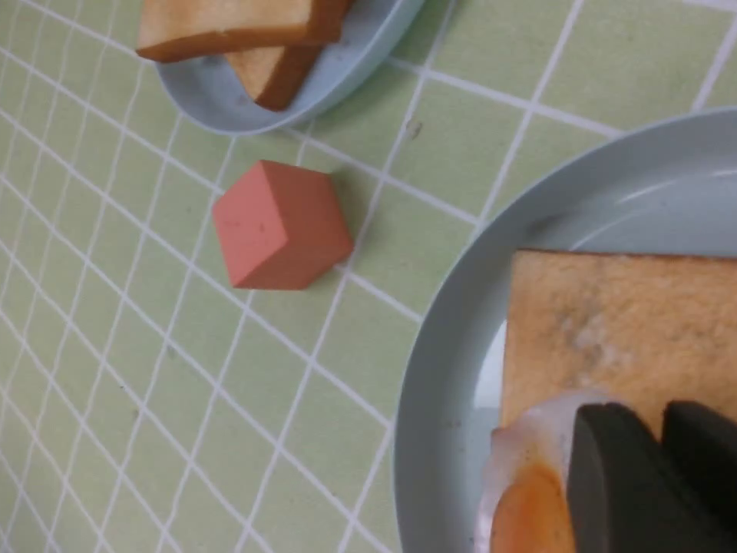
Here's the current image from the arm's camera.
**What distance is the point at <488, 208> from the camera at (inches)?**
roughly 9.3 inches

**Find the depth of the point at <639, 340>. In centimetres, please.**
roughly 18.0 centimetres

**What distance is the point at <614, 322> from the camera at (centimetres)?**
roughly 18.5 centimetres

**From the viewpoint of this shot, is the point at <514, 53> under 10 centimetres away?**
no

